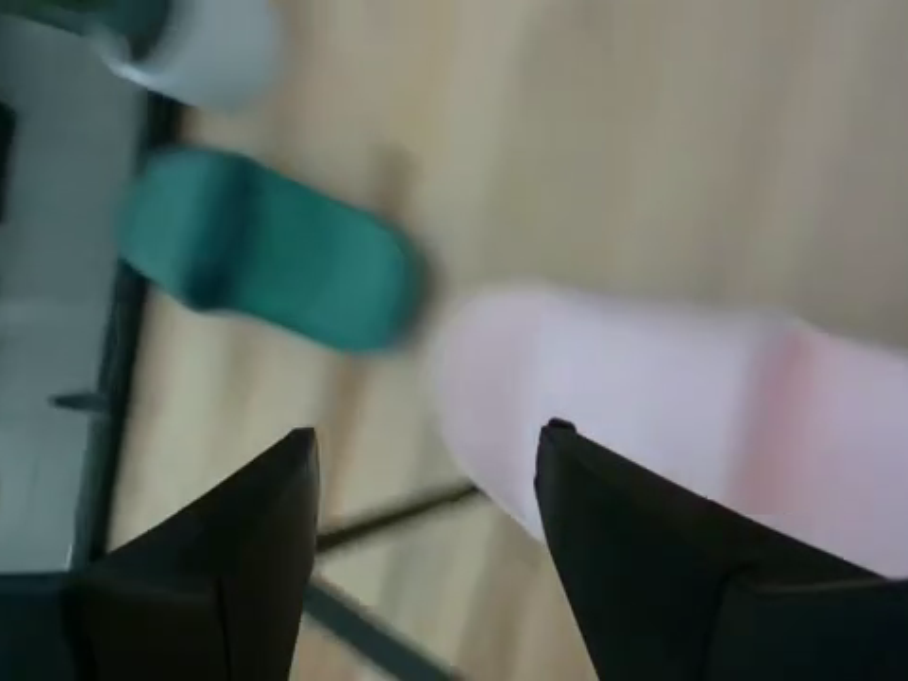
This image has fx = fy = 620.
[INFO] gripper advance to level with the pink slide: 87 mm
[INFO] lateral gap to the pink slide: 135 mm to the right
